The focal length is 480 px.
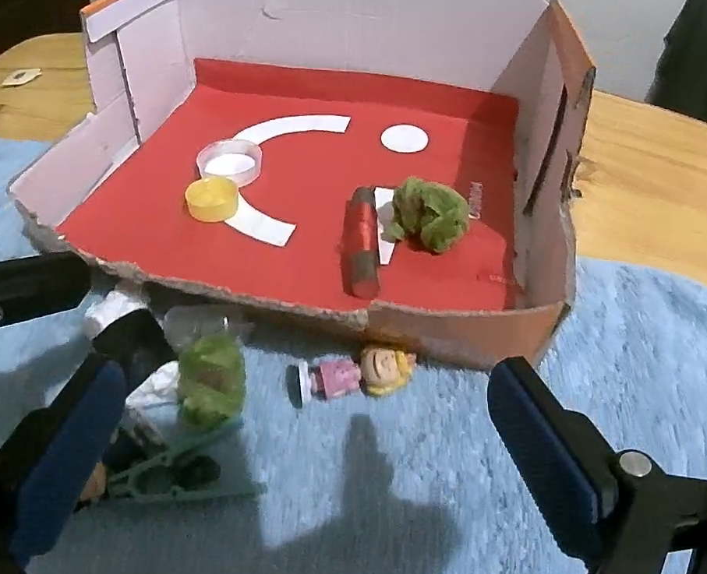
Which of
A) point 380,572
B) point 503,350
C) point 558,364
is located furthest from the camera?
point 558,364

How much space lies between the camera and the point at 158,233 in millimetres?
254

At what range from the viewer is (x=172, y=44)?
32.1 cm

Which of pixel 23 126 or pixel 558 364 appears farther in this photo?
pixel 23 126

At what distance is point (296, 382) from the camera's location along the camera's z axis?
20.8 cm

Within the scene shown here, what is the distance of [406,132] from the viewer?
1.073ft

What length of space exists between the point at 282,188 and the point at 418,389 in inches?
5.88

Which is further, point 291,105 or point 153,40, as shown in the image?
point 291,105

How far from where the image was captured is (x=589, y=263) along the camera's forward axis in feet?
0.84

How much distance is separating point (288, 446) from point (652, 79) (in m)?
1.34

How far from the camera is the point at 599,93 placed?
40.1 cm

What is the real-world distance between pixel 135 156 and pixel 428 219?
0.21 meters

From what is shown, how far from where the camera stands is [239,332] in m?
0.22

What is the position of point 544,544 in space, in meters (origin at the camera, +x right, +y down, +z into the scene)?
(0.078, 0.104, 0.163)

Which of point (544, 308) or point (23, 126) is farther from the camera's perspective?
point (23, 126)

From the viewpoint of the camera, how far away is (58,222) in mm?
251

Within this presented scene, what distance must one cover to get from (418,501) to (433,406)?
43mm

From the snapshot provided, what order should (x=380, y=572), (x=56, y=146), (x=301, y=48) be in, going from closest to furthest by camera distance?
(x=380, y=572) < (x=56, y=146) < (x=301, y=48)

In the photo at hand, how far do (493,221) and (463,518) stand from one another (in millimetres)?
165

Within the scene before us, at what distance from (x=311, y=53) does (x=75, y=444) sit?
32.2 cm

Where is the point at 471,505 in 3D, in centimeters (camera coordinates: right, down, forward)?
(4.8, 8.8, 17.5)

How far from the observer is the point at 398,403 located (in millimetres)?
204

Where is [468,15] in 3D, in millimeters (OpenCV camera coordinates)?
(81, -176, 277)
